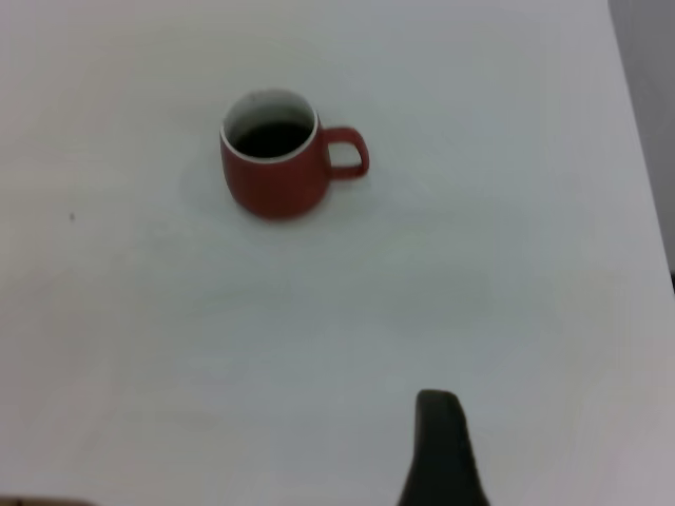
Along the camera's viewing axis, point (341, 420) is 500 millimeters out.
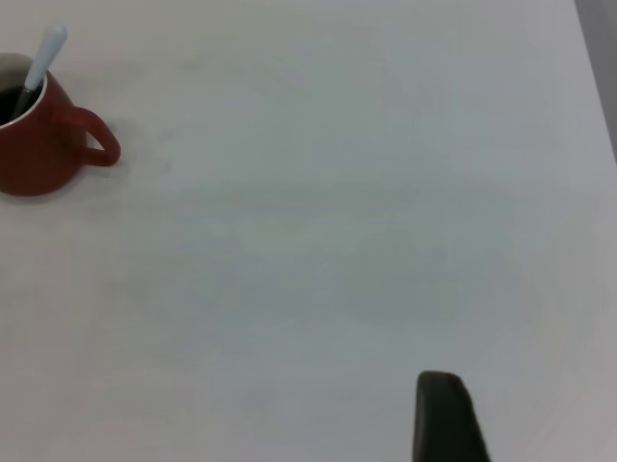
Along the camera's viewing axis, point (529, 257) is 543 millimeters out.
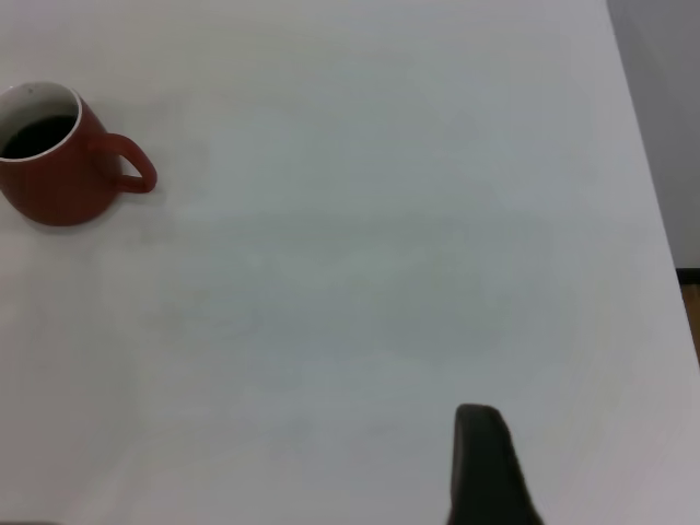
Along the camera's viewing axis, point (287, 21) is 691 millimeters out.
